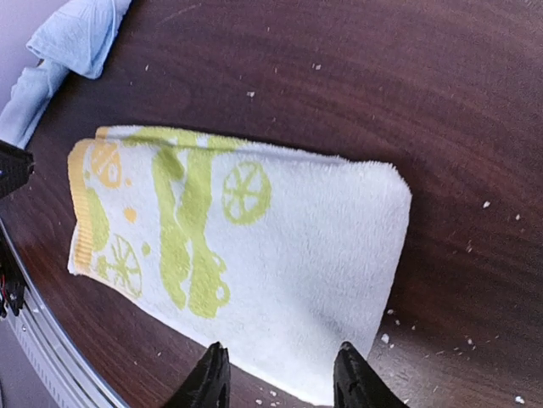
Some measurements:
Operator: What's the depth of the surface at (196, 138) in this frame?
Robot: It's 17.9 centimetres away.
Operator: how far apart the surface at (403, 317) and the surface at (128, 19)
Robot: 38.4 centimetres or so.
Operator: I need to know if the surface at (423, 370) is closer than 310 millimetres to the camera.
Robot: Yes.
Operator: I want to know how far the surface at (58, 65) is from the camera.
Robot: It's about 26.0 centimetres away.
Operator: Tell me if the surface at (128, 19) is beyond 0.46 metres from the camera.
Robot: No.
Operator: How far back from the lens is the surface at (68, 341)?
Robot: Depth: 23.1 centimetres.
